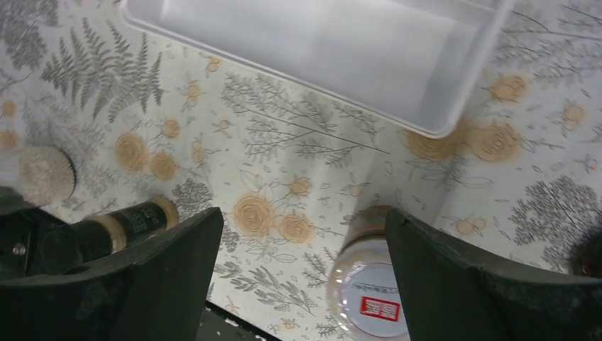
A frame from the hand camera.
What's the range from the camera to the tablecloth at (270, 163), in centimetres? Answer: 27.3 centimetres
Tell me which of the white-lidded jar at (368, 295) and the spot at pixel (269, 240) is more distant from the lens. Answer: the spot at pixel (269, 240)
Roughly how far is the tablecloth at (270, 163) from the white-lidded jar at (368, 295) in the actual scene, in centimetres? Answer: 14.6 centimetres
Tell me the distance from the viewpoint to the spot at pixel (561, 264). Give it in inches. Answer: 8.8 inches
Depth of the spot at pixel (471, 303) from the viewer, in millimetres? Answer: 72 millimetres
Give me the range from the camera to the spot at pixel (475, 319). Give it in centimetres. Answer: 7.0 centimetres
